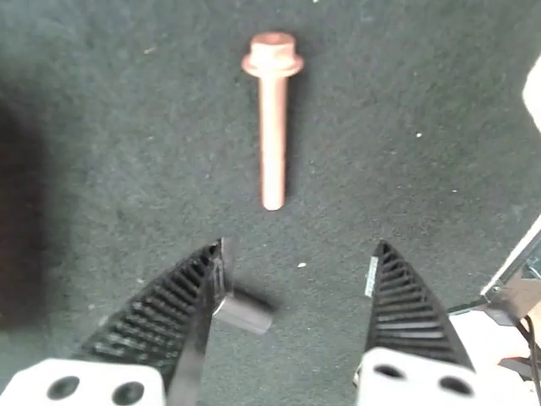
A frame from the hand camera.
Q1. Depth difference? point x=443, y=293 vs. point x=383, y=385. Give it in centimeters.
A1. Around 19.3 cm deeper.

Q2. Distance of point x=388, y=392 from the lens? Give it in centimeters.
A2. It's roughly 7.8 cm from the lens.

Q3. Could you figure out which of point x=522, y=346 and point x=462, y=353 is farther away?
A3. My answer is point x=522, y=346.

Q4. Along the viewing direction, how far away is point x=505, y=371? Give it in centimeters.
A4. 29.8 cm or so.

